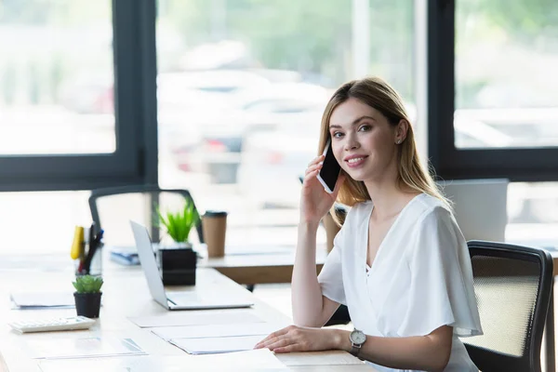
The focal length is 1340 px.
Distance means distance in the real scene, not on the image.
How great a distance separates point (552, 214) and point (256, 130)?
1670 millimetres

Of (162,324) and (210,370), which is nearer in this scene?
(210,370)

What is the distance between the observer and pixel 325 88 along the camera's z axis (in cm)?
697

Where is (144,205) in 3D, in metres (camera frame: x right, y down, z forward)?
(-0.58, 0.09, 5.76)

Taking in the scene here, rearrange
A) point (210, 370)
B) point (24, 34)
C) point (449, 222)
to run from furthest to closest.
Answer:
point (24, 34) > point (449, 222) > point (210, 370)

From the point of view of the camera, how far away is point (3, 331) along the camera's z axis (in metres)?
3.17

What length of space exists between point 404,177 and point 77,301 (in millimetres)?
869

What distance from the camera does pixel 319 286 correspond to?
11.5 feet

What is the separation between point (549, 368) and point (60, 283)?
1.60 meters

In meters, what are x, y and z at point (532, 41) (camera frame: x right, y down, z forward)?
(1.35, -0.77, 7.18)

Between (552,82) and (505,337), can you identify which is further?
(552,82)

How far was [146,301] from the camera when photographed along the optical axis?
3.73 meters

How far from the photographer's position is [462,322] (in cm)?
297

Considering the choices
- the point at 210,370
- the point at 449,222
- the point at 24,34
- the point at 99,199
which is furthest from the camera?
the point at 24,34

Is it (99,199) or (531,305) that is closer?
(531,305)

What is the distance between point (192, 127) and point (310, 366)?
4230 millimetres

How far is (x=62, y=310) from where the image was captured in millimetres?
3545

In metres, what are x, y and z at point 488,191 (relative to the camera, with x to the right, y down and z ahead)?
(0.78, 0.02, 5.02)

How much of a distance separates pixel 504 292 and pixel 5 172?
363 cm

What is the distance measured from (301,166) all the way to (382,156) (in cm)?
368

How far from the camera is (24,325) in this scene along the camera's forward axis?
3156mm

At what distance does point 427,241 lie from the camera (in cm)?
304

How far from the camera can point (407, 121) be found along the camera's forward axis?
10.9ft
